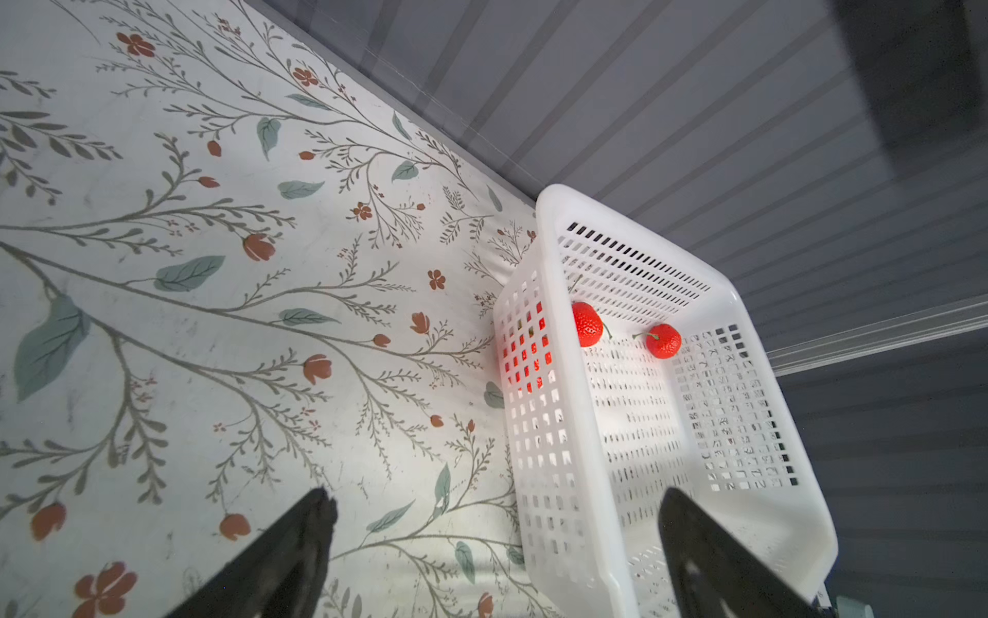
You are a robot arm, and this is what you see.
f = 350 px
gripper has to go right for the white basket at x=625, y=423?
Yes
gripper has to go right for the strawberry at x=588, y=320?
Yes
What's the forward offset of the strawberry at x=588, y=320 from the fingertips along the tool axis? In centimetres, please. Just the number.
21.1
Depth estimate for the white basket, please. In centimetres, please. Just the number.
35.2
